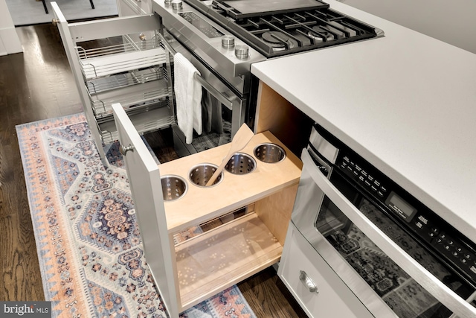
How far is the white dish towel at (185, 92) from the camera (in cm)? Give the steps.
Opposite edges: (185, 57), (187, 144)
Actual span ≈ 35.3 cm
Apparent span = sqrt((187 - 185)^2 + (144 - 57)^2) = 87 px
Focal length ≈ 330 px
Depth = focal length * actual span / apparent span = 330 * 35.3 / 87 = 133.9 cm
